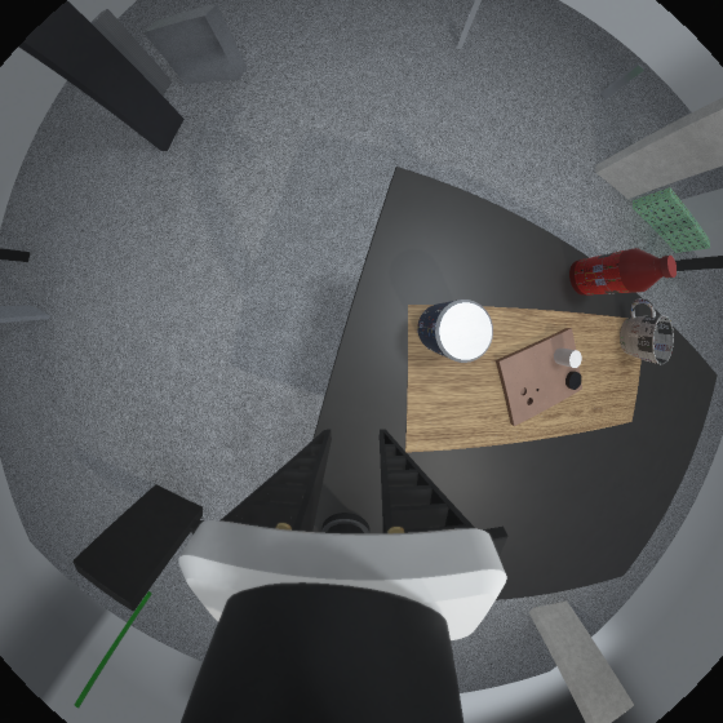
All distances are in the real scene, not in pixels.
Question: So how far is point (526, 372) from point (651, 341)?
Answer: About 27.5 cm

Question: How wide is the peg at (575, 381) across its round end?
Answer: About 3.2 cm

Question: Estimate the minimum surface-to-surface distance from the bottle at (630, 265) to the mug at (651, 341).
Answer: About 9.5 cm

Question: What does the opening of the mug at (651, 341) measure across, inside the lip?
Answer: About 9.1 cm

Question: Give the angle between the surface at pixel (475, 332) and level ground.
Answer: About 0°

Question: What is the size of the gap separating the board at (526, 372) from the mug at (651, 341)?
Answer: About 14.4 cm

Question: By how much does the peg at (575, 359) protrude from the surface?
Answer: About 4.4 cm

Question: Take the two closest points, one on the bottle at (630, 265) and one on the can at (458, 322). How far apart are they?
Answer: About 23.7 cm

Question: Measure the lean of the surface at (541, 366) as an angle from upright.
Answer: About 90°

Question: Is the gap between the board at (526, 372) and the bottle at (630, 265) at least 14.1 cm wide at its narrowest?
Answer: No

